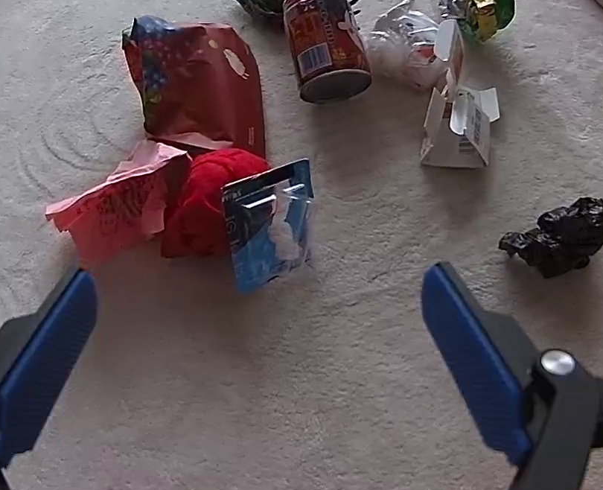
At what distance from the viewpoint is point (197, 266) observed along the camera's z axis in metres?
0.337

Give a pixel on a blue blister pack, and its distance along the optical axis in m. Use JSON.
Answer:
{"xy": [271, 225], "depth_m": 0.300}

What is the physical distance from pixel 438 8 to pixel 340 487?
42.4 centimetres

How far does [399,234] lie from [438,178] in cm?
6.0

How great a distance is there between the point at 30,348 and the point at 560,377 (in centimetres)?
10.6

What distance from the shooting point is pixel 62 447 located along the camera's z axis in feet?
0.933

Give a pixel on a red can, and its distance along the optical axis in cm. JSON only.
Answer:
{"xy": [327, 42], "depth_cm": 33.5}

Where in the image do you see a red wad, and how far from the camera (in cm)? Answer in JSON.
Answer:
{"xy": [208, 202], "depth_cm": 27.8}

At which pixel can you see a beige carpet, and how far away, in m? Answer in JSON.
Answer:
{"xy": [330, 411], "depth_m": 0.296}

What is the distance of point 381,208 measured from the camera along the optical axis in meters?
0.351

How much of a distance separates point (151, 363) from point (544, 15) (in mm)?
537

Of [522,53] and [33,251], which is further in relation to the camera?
[522,53]

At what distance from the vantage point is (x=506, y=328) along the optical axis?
9.4cm

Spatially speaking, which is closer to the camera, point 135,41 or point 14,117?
point 135,41

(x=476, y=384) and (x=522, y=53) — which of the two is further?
(x=522, y=53)

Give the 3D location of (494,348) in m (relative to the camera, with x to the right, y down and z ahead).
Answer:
(0.041, 0.023, 0.089)

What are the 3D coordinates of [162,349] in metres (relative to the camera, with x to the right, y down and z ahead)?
(-0.097, 0.078, 0.314)

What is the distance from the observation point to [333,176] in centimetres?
36.3

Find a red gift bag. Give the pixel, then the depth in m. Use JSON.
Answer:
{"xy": [200, 80], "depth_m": 0.341}

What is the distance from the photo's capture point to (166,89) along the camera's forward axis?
333 millimetres

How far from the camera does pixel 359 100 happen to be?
39.1 centimetres

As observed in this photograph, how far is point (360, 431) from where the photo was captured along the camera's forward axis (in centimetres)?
29.0
